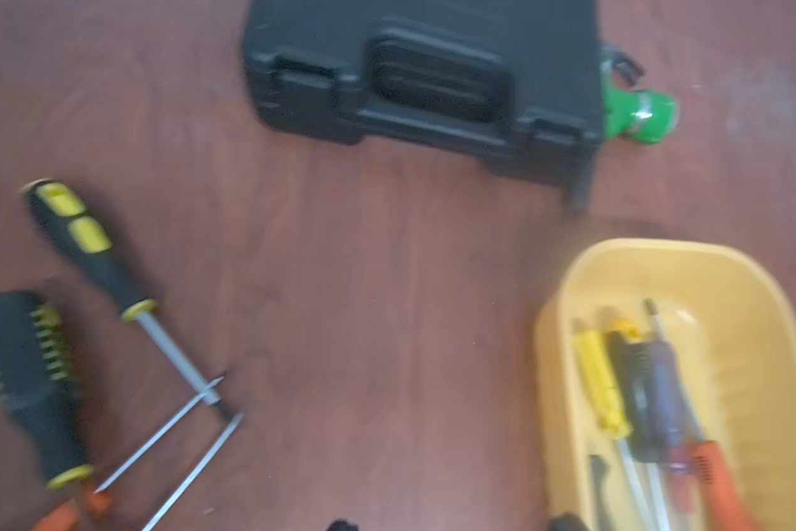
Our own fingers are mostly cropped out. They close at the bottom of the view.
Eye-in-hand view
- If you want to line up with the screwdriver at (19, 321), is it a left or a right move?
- left
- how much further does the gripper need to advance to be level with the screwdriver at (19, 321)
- 117 millimeters
